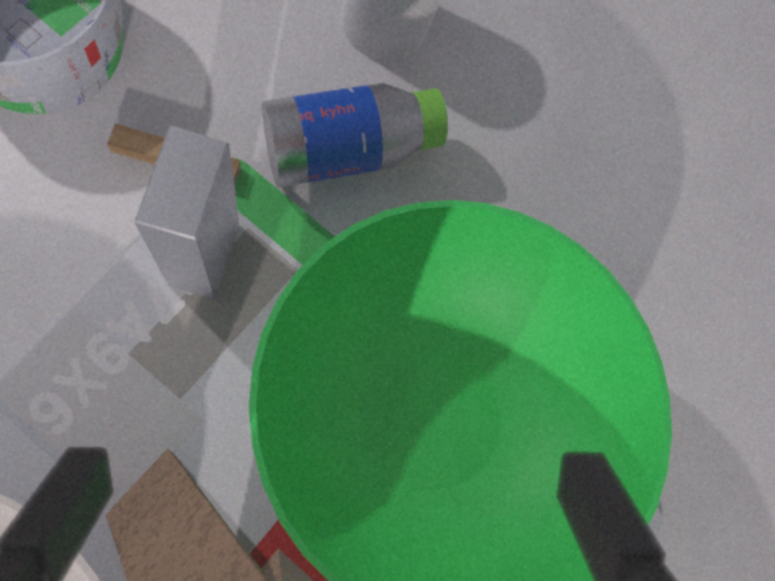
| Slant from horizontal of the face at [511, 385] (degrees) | 14 |
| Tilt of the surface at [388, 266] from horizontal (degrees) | 58 |
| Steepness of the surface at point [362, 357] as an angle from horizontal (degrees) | 15 |
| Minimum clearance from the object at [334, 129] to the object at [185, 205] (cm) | 2.5 |
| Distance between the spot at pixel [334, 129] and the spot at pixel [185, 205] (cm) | 10.2 |
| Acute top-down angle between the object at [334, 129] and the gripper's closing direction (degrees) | 14 |
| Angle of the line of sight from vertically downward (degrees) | 18 |
